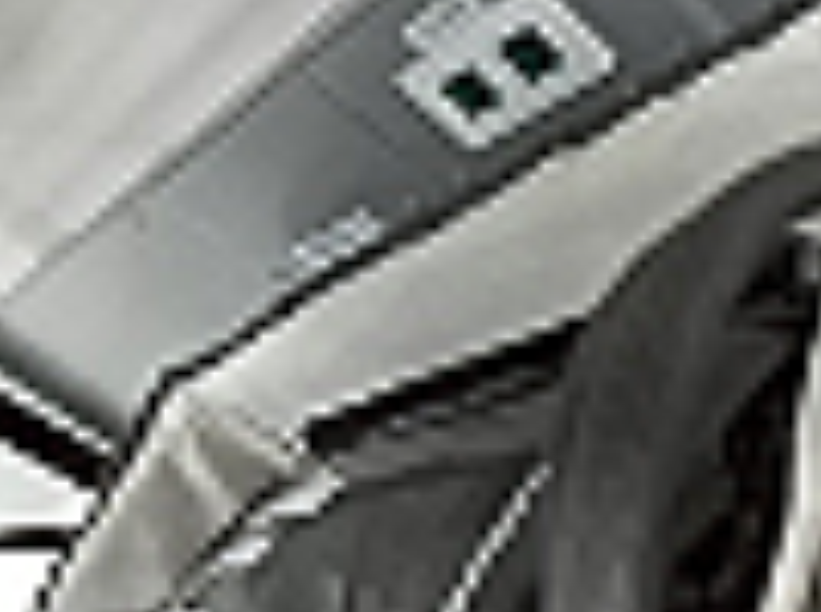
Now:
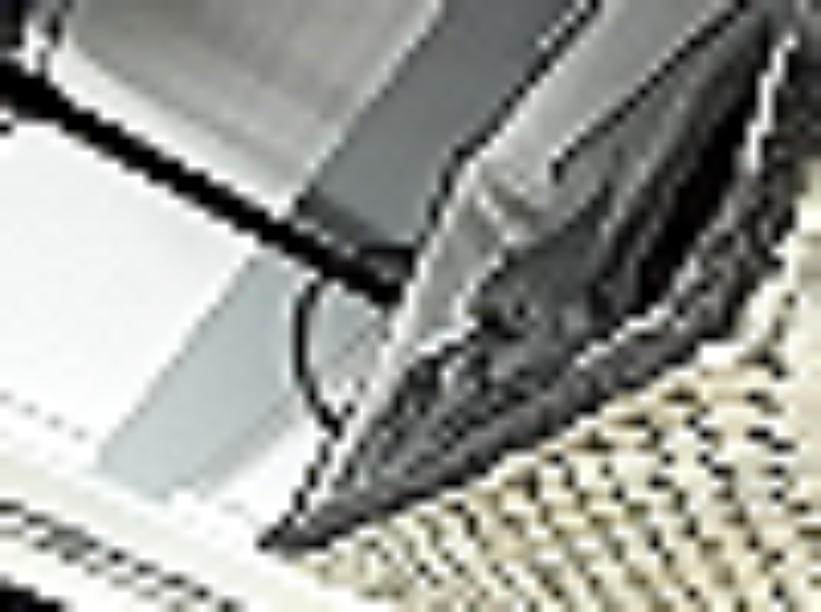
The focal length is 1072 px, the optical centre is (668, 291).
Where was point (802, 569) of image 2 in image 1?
out of view
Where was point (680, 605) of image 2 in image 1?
out of view
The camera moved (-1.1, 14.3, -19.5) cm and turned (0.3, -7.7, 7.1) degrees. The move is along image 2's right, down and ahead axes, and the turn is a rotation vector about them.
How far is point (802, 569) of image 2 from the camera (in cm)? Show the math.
In image 1: out of view, so can't triangulate
Depth by eye ≈ 35.6 cm
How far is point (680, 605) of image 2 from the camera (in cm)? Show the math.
In image 1: out of view, so can't triangulate
Depth by eye ≈ 40.9 cm
